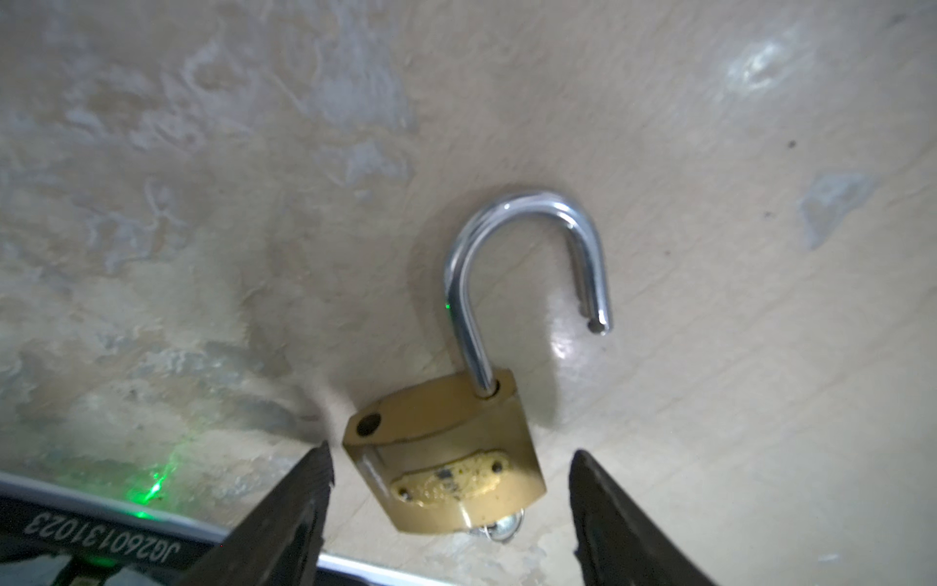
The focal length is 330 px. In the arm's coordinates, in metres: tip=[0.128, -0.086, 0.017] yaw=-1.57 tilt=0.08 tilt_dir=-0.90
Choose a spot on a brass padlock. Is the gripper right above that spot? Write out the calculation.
Brass padlock: at (445, 457)
Spot straight below the gripper: (447, 472)
Gap right in the image ≈ -0.001 m
Gap up in the image ≈ 0.013 m
Image right, in the arm's axes = (cos(yaw), sin(yaw)) = (cos(-1.57), sin(-1.57)) = (0.001, -1.000)
Image up, in the arm's axes = (-sin(yaw), cos(yaw)) = (1.000, 0.001)
Move = gap right * image right + gap up * image up = -0.001 * (0.001, -1.000) + 0.013 * (1.000, 0.001) = (0.013, 0.001) m
Goal = tip + move = (0.128, -0.086) + (0.013, 0.001) = (0.141, -0.085) m
Length of the move = sqrt(0.013^2 + 0.001^2) = 0.013 m
Lined up (within 0.02 m)? 0.013 < 0.02, so yes
